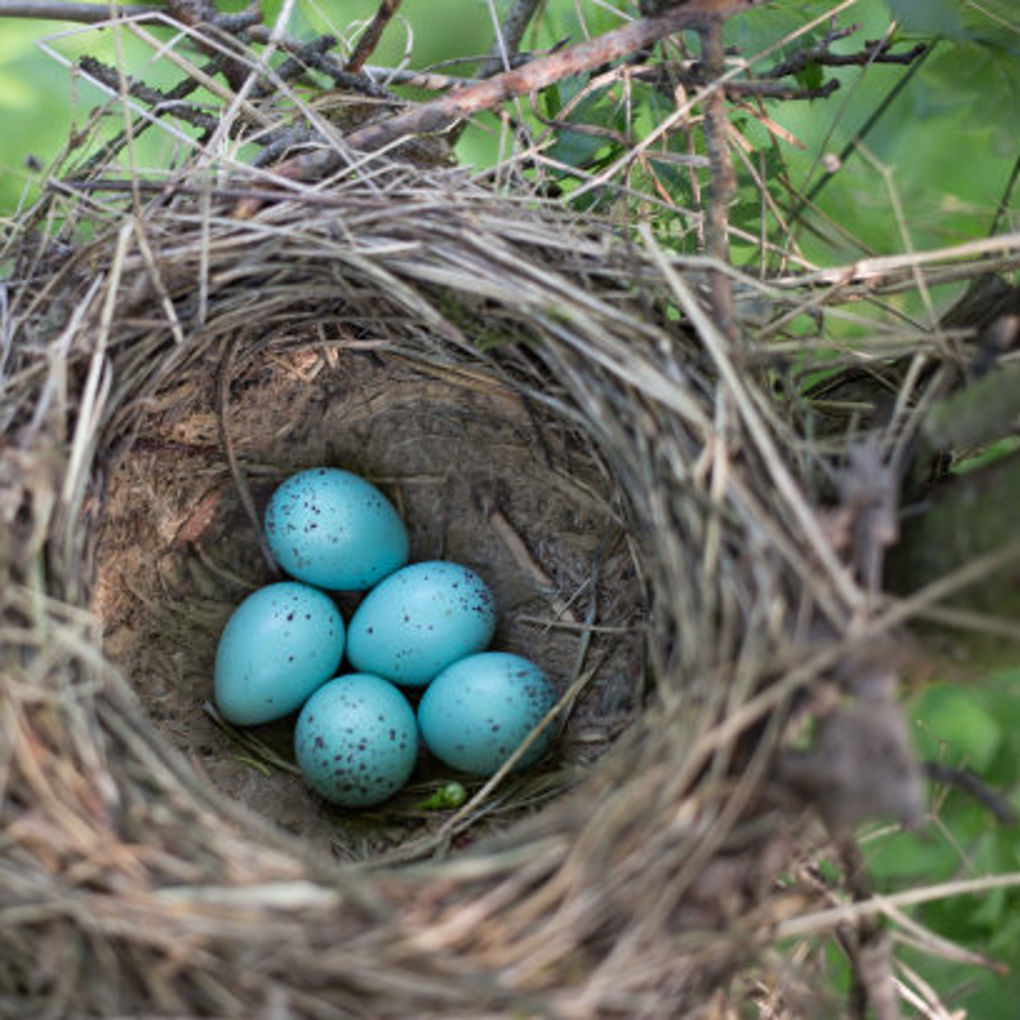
The speckled blue egg at (333, 531) measures 22 millimetres across.
A grasp on the clutch of eggs requires a jaw opening of about 65 millimetres.
The speckled blue egg at (333, 531) sits 331 millimetres from the camera.
The 3D distance between the clutch of eggs at (376, 648) and the speckled blue egg at (333, 531) comes to 24 millimetres.
